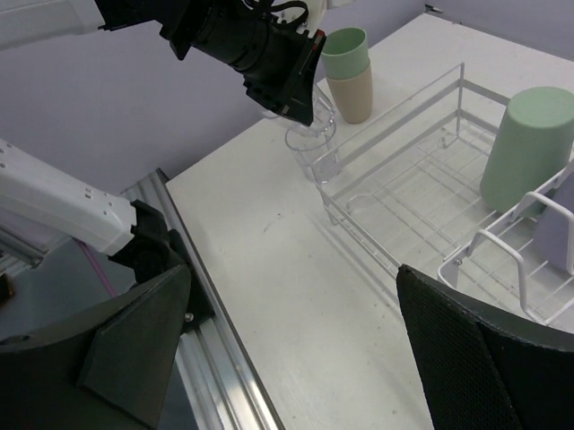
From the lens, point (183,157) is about 0.77 m away.
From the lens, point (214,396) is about 0.45 m away.
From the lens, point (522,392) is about 0.07 m away.
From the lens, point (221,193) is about 0.66 m away.
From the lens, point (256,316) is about 0.50 m away.
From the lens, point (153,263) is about 0.47 m away.
